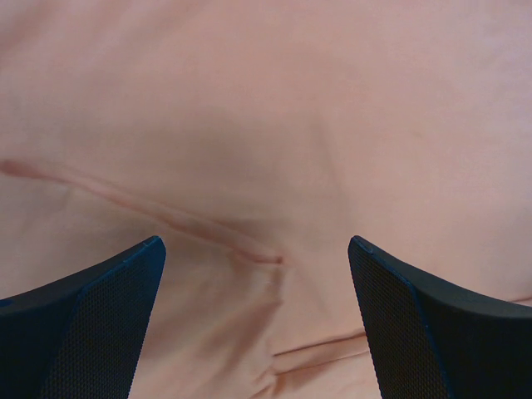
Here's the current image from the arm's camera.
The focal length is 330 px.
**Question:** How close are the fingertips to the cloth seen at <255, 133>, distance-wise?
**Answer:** 0.061m away.

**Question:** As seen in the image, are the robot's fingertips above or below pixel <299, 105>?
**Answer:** The robot's fingertips appear below pixel <299, 105> in the image.

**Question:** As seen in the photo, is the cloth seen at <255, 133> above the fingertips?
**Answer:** Yes.

